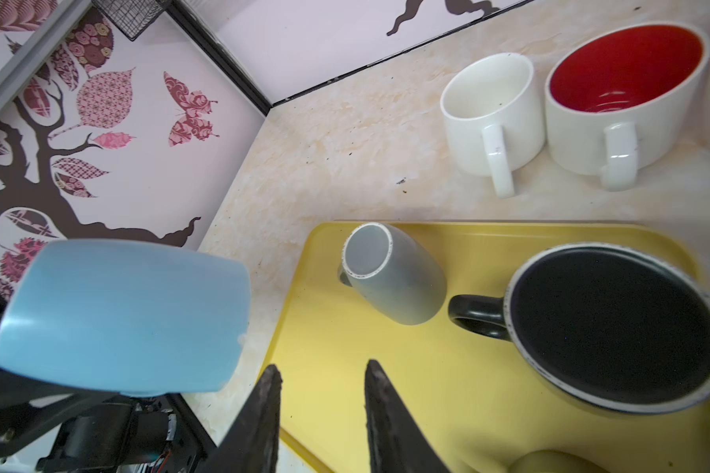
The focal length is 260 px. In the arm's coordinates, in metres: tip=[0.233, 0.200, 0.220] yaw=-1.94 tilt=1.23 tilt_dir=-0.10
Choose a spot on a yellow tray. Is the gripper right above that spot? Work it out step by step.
Yellow tray: pixel (482, 408)
Where the gripper would land: (469, 426)
Gap right in the picture ≈ 0.014 m
Gap up in the picture ≈ 0.012 m
Picture right, in the arm's axes = (cos(yaw), sin(yaw)) = (cos(-1.94), sin(-1.94)) = (-0.361, -0.933)
Picture up, in the arm's axes = (-sin(yaw), cos(yaw)) = (0.933, -0.361)
Move = gap right · picture right + gap up · picture up = 0.014 · (-0.361, -0.933) + 0.012 · (0.933, -0.361) = (0.006, -0.017) m
Target = tip + move = (0.233, 0.200) + (0.006, -0.017) = (0.239, 0.183) m
Distance to move = √(0.006² + (-0.017)²) = 0.018 m
Lined up (within 0.02 m)? 0.018 < 0.02, so yes
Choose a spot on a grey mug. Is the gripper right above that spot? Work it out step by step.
Grey mug: pixel (387, 267)
Where the gripper would land: (469, 426)
Gap right in the picture ≈ -0.008 m
Gap up in the picture ≈ 0.095 m
Picture right, in the arm's axes = (cos(yaw), sin(yaw)) = (cos(-1.94), sin(-1.94)) = (-0.361, -0.933)
Picture up, in the arm's axes = (-sin(yaw), cos(yaw)) = (0.933, -0.361)
Move = gap right · picture right + gap up · picture up = -0.008 · (-0.361, -0.933) + 0.095 · (0.933, -0.361) = (0.092, -0.027) m
Target = tip + move = (0.233, 0.200) + (0.092, -0.027) = (0.325, 0.173) m
Distance to move = √(0.092² + (-0.027)²) = 0.096 m
Lined up (within 0.02 m)? 0.096 ≥ 0.02, so no
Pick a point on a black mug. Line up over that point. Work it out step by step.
Black mug: pixel (603, 316)
Where the gripper would land: (469, 426)
Gap right in the picture ≈ 0.099 m
Gap up in the picture ≈ 0.034 m
Picture right, in the arm's axes = (cos(yaw), sin(yaw)) = (cos(-1.94), sin(-1.94)) = (-0.361, -0.933)
Picture up, in the arm's axes = (-sin(yaw), cos(yaw)) = (0.933, -0.361)
Move = gap right · picture right + gap up · picture up = 0.099 · (-0.361, -0.933) + 0.034 · (0.933, -0.361) = (-0.004, -0.105) m
Target = tip + move = (0.233, 0.200) + (-0.004, -0.105) = (0.229, 0.095) m
Distance to move = √((-0.004)² + (-0.105)²) = 0.105 m
Lined up before the move (within 0.02 m)? 0.105 ≥ 0.02, so no
